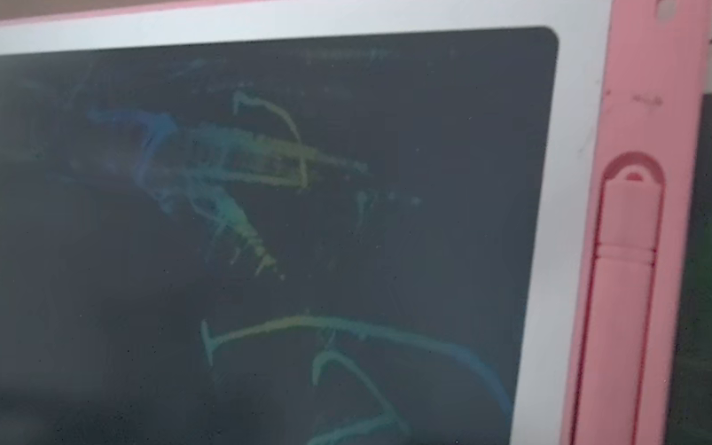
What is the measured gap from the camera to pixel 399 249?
101 mm

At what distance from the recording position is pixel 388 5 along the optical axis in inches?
4.29

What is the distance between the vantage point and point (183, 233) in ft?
0.42

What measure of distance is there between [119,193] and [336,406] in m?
0.07

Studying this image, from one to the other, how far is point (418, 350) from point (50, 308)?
0.10 metres

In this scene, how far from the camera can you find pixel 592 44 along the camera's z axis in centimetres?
8.7

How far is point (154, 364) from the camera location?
12.9 centimetres

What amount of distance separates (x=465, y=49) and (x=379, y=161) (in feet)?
0.08

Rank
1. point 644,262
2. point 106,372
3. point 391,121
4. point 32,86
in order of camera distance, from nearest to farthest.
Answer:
point 644,262 < point 391,121 < point 106,372 < point 32,86

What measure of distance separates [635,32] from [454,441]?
61mm

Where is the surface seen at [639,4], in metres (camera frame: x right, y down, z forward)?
(0.041, -0.029, 0.084)

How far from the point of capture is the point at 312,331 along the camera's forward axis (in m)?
0.11

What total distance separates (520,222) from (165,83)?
88 mm

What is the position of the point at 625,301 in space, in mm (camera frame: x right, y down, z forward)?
(36, 10, 78)

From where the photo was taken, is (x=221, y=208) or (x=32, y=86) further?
(x=32, y=86)

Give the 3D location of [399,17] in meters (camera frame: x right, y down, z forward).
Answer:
(0.008, -0.035, 0.108)

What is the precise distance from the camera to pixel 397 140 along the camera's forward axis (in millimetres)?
105

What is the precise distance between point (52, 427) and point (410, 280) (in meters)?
0.10

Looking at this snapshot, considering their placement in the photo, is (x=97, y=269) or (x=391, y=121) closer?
(x=391, y=121)

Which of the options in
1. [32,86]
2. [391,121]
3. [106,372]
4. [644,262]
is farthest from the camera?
[32,86]

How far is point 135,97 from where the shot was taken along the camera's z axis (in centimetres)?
14.2

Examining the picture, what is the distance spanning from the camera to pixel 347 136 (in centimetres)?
11.0
